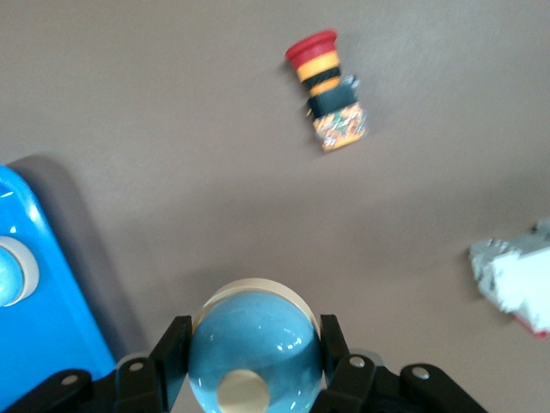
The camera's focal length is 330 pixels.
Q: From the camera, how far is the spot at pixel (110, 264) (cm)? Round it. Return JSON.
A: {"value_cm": 30}
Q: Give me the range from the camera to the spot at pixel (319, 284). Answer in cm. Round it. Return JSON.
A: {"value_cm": 29}
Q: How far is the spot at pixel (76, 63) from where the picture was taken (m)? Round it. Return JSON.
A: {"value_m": 0.27}
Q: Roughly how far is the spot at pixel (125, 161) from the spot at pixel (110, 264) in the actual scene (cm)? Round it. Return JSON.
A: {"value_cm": 10}
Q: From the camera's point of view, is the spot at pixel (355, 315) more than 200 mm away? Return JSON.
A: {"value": true}
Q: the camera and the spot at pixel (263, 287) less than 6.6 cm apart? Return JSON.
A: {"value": false}
